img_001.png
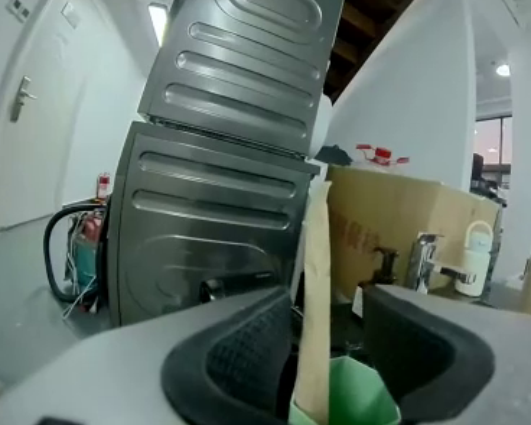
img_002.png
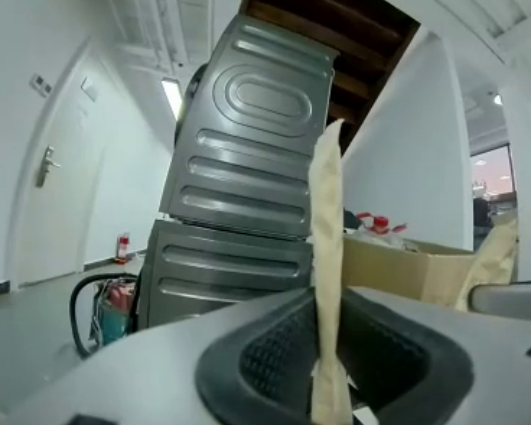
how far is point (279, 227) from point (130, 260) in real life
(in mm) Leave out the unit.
3517
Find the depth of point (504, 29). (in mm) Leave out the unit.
681
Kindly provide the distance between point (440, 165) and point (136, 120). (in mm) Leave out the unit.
3450
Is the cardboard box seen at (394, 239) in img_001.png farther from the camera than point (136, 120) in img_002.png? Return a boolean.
False
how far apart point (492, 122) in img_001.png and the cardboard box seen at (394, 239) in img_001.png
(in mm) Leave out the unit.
6226
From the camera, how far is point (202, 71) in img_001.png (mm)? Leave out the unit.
506
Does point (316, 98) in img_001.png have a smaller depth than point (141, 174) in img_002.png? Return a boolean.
True
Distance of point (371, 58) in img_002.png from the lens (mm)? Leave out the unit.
1305
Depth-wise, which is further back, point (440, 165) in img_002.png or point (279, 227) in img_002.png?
point (440, 165) in img_002.png
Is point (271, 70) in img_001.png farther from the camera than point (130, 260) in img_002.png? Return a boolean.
False
